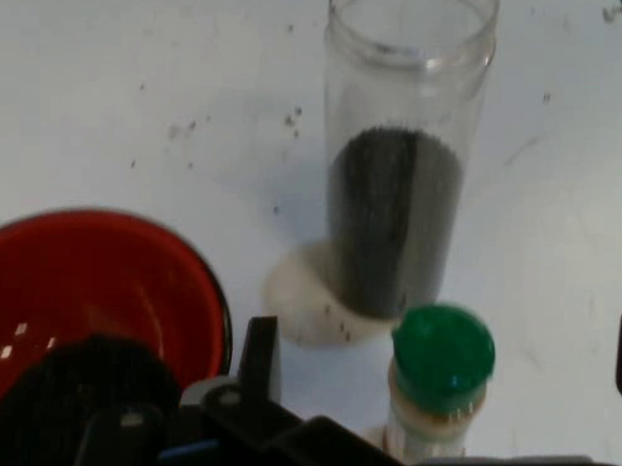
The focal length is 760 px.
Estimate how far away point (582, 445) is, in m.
0.357
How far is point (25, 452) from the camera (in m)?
0.355
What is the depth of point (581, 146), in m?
0.471
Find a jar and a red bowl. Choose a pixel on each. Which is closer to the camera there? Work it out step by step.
Jar: pixel (409, 35), depth: about 30.8 cm
Red bowl: pixel (52, 278), depth: about 38.7 cm
Depths: 30.8 < 38.7
Closer: jar
